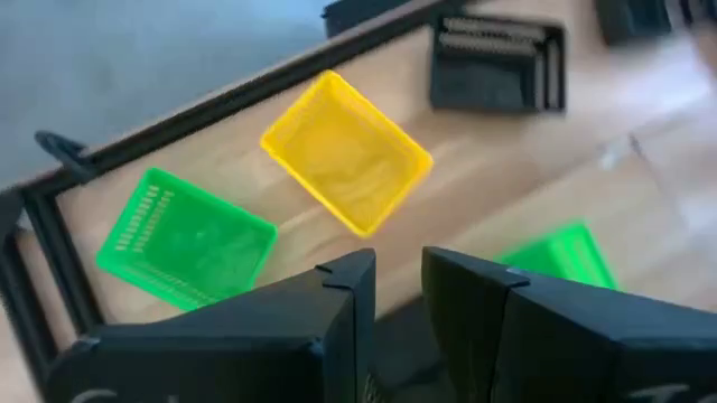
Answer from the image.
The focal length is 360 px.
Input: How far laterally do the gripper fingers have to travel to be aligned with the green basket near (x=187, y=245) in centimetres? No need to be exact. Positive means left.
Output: 21
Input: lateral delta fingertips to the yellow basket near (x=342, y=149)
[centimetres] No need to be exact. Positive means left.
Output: 4
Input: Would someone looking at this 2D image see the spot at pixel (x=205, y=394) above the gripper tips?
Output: no
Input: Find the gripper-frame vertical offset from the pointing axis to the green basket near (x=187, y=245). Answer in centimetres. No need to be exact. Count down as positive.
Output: 13
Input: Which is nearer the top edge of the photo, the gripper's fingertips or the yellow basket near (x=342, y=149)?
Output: the yellow basket near (x=342, y=149)
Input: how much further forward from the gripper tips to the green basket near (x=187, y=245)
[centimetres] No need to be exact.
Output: 28
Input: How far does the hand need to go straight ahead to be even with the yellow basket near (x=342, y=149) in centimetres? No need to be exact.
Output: 35
